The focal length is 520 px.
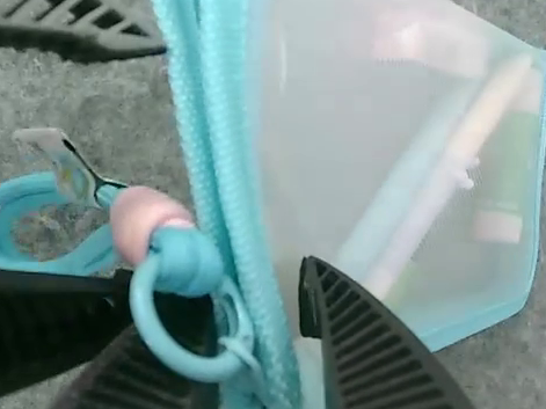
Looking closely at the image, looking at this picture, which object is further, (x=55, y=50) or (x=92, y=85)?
(x=92, y=85)

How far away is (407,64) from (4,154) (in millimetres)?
180

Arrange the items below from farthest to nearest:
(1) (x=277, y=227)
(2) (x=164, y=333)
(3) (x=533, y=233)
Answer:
(3) (x=533, y=233)
(1) (x=277, y=227)
(2) (x=164, y=333)

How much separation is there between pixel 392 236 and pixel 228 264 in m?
0.13

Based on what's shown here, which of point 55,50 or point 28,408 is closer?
point 55,50

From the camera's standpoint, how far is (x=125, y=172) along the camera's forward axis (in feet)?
0.77

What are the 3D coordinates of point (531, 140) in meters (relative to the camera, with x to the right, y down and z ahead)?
(0.128, -0.032, 0.251)

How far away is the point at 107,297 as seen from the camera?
113 mm

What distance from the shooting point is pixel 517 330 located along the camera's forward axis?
25.2 cm

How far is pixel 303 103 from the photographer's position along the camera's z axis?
21.6 centimetres

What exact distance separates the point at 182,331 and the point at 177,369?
0.01 metres

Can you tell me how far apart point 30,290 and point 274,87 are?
14.3 centimetres

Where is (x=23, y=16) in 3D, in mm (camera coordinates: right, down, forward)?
(-45, -34, 97)

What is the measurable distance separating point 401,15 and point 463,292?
0.431 feet

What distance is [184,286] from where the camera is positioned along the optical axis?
0.328ft

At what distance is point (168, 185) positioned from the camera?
0.24 metres

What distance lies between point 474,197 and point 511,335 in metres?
0.07

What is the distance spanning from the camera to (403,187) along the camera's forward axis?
226 mm

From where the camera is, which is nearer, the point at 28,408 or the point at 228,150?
the point at 228,150

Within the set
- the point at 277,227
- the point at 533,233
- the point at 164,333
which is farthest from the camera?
the point at 533,233

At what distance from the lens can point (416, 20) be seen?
238 mm

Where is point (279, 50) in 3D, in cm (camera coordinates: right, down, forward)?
(0.3, -6.5, 21.9)

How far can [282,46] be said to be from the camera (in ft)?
0.72
